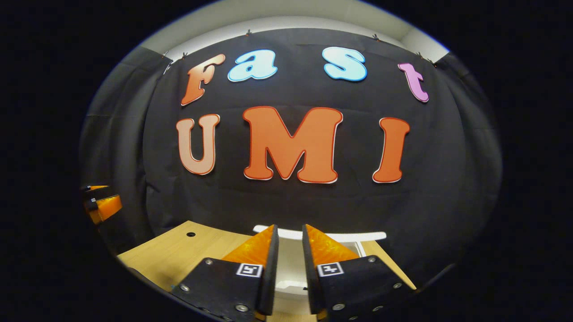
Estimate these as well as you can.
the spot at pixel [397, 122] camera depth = 44.2 centimetres
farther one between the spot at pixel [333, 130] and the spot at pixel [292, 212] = The spot at pixel [292, 212]
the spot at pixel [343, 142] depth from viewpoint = 49.3 centimetres
